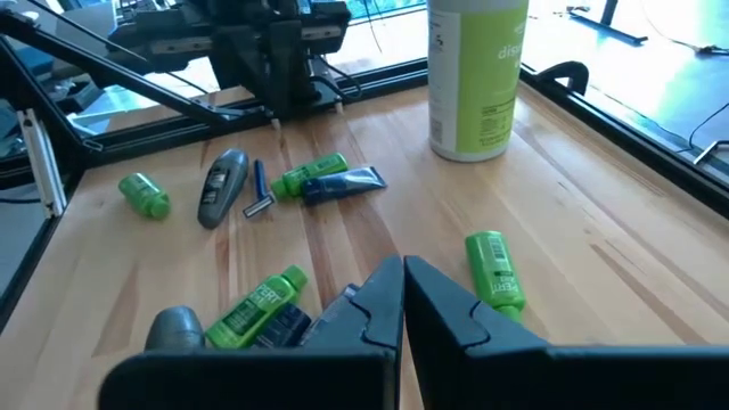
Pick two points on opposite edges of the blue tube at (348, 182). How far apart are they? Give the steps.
True span ≈ 9.8 cm
Opposite edges: (303, 194), (379, 175)
Span in pixels = √((379 − 303)² + (194 − 175)²) = 78 px
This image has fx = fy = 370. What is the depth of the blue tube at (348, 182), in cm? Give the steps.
Distance from the camera = focal length × true span ÷ span in pixels = 370 × 9.8 ÷ 78 = 46.5 cm
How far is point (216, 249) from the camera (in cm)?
40.8
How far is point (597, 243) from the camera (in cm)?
35.9
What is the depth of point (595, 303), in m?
0.313
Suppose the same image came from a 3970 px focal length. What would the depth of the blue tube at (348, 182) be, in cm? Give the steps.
Distance from the camera = focal length × true span ÷ span in pixels = 3970 × 9.8 ÷ 78 = 498.8 cm
